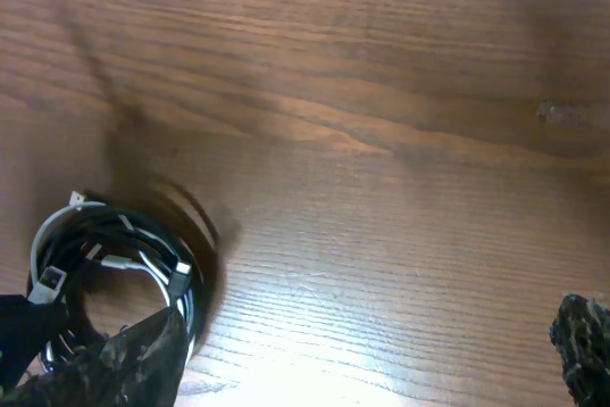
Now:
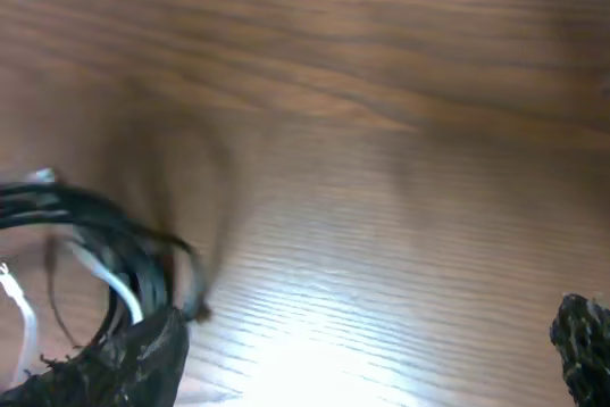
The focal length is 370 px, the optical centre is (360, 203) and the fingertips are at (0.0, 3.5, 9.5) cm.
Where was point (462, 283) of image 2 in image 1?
[429, 280]
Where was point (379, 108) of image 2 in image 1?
[355, 133]
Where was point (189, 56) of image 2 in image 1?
[182, 87]
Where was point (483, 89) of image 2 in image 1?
[442, 117]
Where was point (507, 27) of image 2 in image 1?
[460, 65]
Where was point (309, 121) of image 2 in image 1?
[293, 144]
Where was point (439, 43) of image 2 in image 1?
[403, 78]
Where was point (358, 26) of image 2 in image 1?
[333, 63]
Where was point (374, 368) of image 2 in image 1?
[355, 356]
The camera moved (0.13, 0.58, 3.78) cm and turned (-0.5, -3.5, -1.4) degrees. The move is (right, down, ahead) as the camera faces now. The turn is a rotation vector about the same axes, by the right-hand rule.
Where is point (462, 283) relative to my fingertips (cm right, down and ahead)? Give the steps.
In image 1: (429, 280)
Lens distortion: small, but the point shifts too little to triangulate reliably
Estimated depth ≈ 21.9 cm
Right of the camera = (x - centre x) * depth / focal length = (462 - 360) * 21.9 / 370 = 6.0 cm
Down from the camera = (y - centre y) * depth / focal length = (283 - 203) * 21.9 / 370 = 4.7 cm
Offset = (right, down, depth) - fingertips = (6.0, 4.7, 21.9) - (0.0, 3.5, 9.5) = (6.0, 1.2, 12.4) cm
Between the fingers? no
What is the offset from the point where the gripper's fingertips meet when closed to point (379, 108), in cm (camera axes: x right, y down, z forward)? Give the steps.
In image 1: (355, 133)
Lens distortion: small
Without the rotation = (355, 133) rotated by (0.5, 3.5, 1.4) degrees = (379, 130)
Shift in y = 130 - 108 = 22 px
Pixels from centre = 130 - 203 = -73 px
Depth = (focal length * move down - pixels from centre * move ahead) / shift = (370 * 0.58 - (-73) * 3.78) / 22 = (214.6 - (-275.94)) / 22 = 490.54 / 22 = 22.3 cm
Right of the camera = (x - centre x) * depth / focal length = (379 - 360) * 22.3 / 370 = 1.1 cm
Down from the camera = (y - centre y) * depth / focal length = (108 - 203) * 22.3 / 370 = -5.7 cm
Offset = (right, down, depth) - fingertips = (1.1, -5.7, 22.3) - (0.0, 3.5, 9.5) = (1.1, -9.2, 12.8) cm
Between the fingers? no
